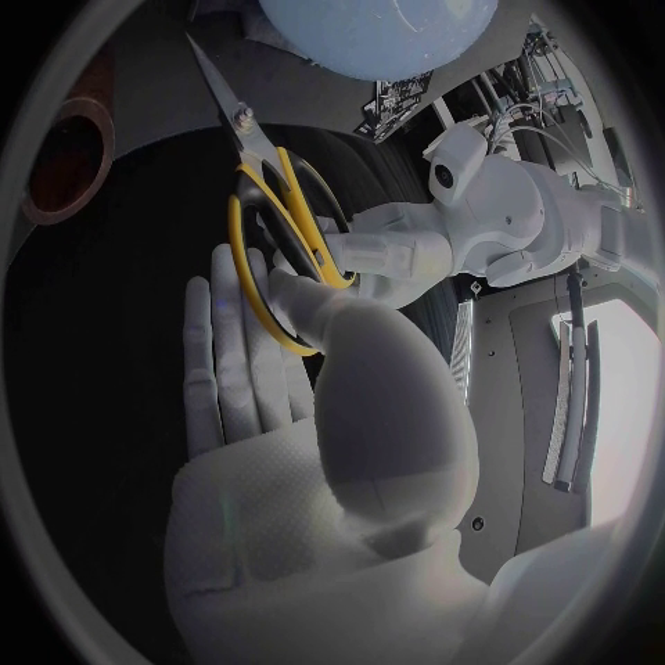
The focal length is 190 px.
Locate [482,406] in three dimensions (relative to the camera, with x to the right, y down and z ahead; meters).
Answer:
(1.376, 0.532, 1.265)

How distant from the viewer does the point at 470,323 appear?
2.164 meters

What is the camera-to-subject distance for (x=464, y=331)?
2119 mm

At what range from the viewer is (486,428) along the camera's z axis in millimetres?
1105

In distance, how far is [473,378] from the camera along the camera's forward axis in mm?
1539

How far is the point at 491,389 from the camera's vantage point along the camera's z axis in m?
1.315

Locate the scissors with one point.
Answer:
[270, 207]

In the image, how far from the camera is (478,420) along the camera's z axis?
3.946ft

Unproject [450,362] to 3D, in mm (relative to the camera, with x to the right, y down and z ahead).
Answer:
(1416, 280, 1857)

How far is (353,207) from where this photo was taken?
957 mm

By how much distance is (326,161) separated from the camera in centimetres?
86.1
